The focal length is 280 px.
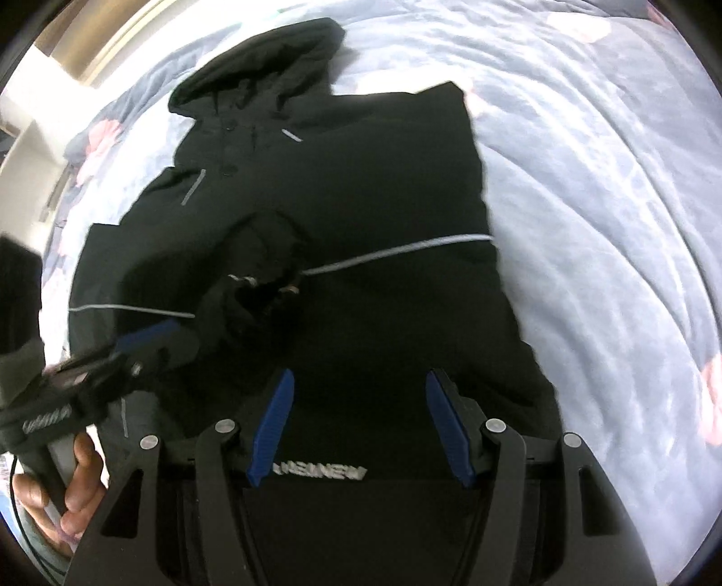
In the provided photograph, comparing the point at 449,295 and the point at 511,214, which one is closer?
the point at 449,295

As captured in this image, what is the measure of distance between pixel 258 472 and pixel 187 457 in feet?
0.07

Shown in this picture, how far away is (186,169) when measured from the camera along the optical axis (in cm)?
26.0

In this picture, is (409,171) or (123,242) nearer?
(409,171)

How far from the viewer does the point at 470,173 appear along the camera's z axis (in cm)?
17.0

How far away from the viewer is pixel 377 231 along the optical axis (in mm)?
174

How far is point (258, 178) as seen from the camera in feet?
0.71

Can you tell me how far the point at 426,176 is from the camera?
0.17 m

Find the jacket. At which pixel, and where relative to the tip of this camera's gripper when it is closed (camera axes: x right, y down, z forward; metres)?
(343, 189), offset (-0.012, -0.114, 0.056)

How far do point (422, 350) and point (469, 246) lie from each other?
7.0 cm

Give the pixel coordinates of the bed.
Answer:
(609,203)

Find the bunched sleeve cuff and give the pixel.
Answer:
[262, 271]

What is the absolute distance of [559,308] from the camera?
16.3 centimetres

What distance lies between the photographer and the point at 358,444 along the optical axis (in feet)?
0.50

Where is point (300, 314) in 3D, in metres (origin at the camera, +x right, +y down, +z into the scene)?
(-0.039, 0.010, 0.179)

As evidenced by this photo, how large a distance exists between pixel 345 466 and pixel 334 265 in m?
0.13

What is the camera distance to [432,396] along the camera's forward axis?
0.10 m

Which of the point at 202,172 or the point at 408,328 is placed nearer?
the point at 408,328

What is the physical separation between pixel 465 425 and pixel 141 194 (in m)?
0.45

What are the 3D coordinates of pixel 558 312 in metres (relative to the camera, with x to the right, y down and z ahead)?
(0.143, 0.009, 0.163)
